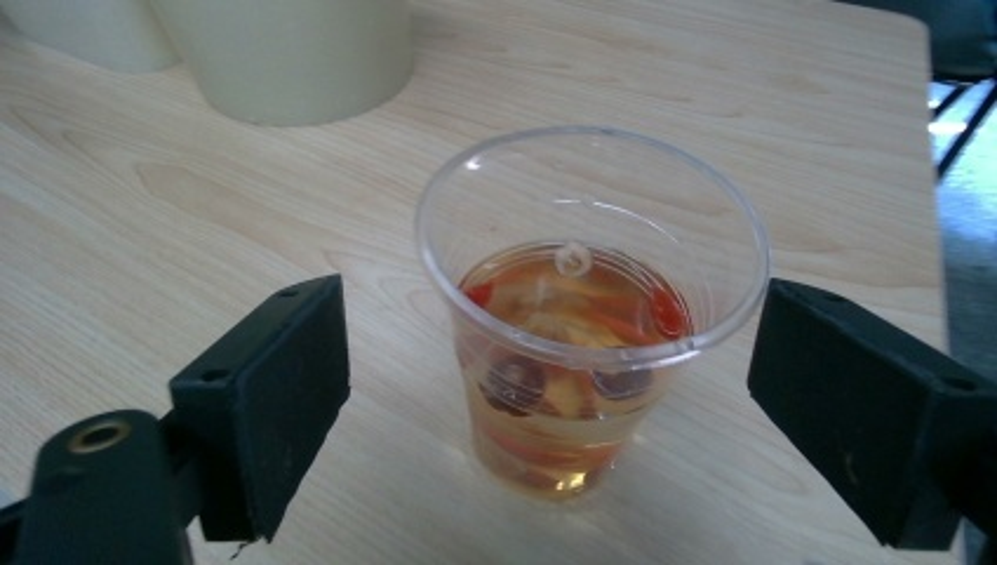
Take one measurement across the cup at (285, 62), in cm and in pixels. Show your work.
Physical span ≈ 12.7 cm
Endpoints: (186, 62), (412, 62)
Span in the image = 412 − 186 = 226 px
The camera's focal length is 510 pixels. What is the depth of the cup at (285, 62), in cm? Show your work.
Distance from the camera = focal length × physical span / span in the image = 510 × 12.7 / 226 = 28.7 cm
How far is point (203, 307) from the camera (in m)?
0.204
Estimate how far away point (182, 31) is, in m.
0.265
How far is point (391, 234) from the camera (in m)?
0.236
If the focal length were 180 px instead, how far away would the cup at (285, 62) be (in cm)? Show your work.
Distance from the camera = focal length × physical span / span in the image = 180 × 12.7 / 226 = 10.1 cm
